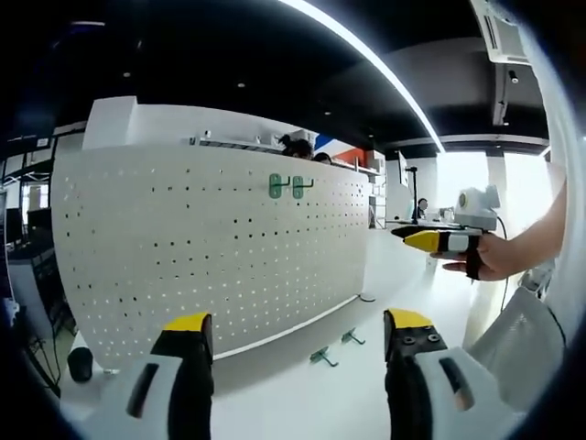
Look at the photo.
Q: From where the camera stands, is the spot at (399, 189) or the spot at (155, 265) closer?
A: The spot at (155, 265).
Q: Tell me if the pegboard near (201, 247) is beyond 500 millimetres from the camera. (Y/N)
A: N.
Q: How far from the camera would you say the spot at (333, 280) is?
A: 469 millimetres.
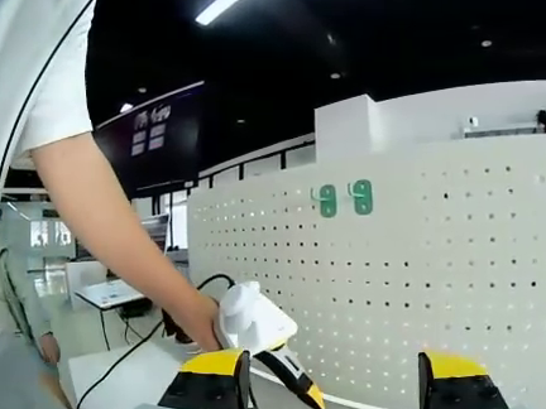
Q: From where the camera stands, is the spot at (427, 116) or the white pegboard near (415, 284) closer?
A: The white pegboard near (415, 284).
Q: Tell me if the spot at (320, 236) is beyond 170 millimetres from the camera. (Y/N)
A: Y.
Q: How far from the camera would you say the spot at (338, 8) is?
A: 1808 millimetres.
